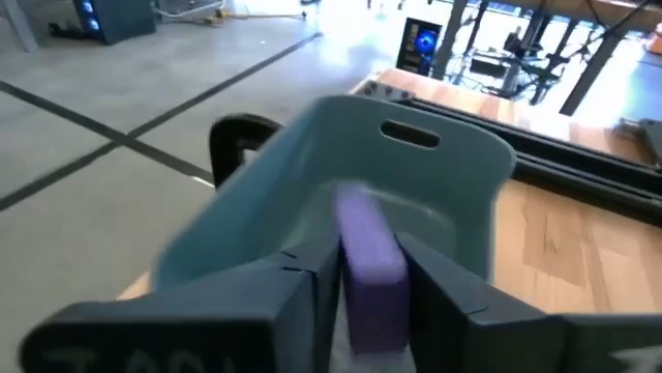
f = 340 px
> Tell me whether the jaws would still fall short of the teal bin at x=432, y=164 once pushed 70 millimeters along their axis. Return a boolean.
True
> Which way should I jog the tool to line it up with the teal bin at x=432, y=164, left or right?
right
